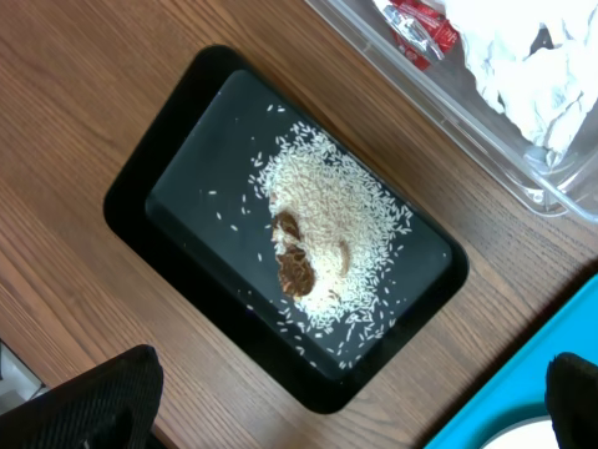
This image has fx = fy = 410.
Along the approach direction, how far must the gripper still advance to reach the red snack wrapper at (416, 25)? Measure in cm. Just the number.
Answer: 23.2
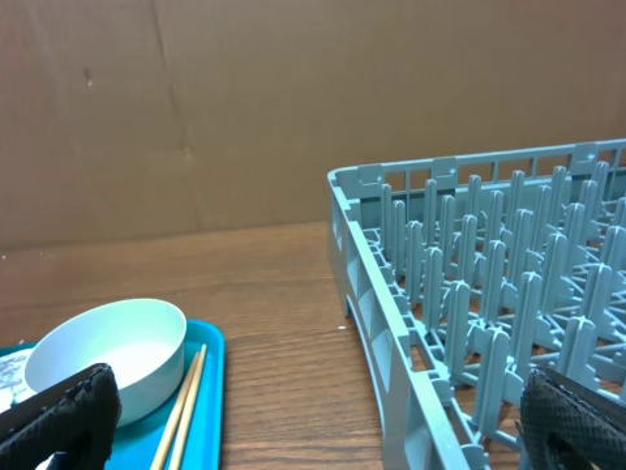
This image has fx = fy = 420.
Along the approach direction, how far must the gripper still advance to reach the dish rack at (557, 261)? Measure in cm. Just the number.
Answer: 23.4
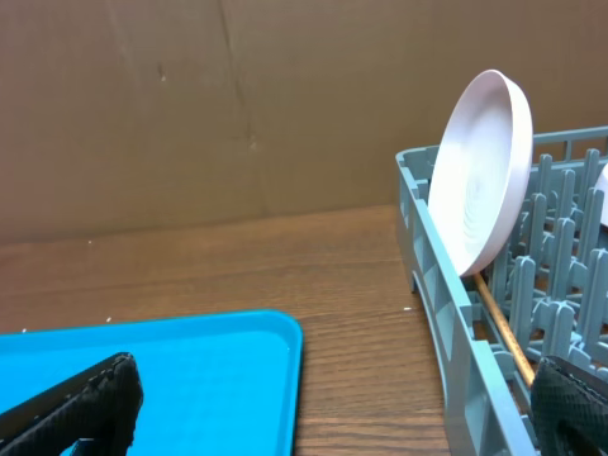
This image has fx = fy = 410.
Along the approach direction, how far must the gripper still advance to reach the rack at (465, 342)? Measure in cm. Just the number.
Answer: 10.3
